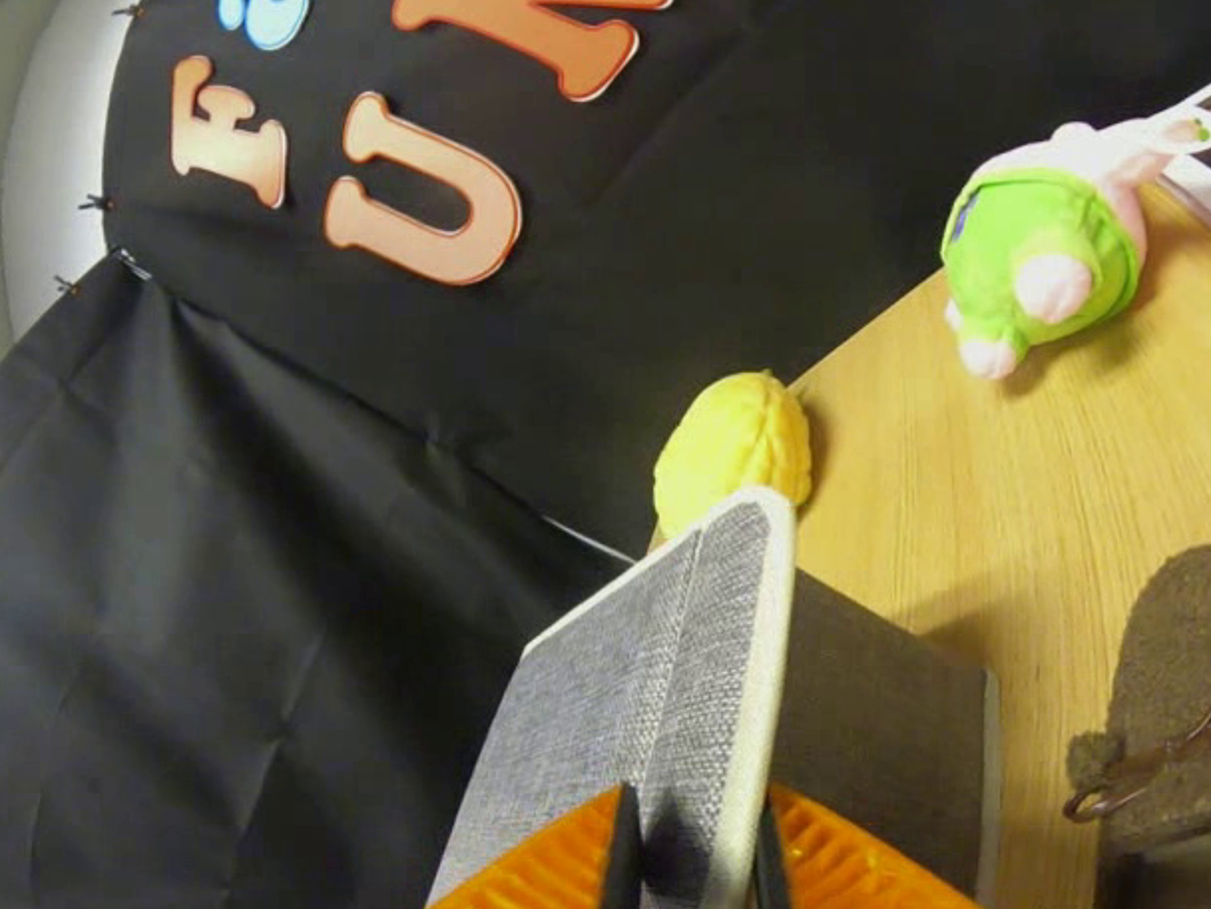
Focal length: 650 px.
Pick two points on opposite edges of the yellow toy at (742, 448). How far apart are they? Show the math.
Physical size ~ 14.3 cm
Edge pixels: (654, 475), (812, 427)
Size in the image = sqrt((812 - 654)**2 + (475 - 427)**2) = 165 px
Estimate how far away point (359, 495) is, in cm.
99.0
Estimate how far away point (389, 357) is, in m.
0.986
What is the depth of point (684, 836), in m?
0.125
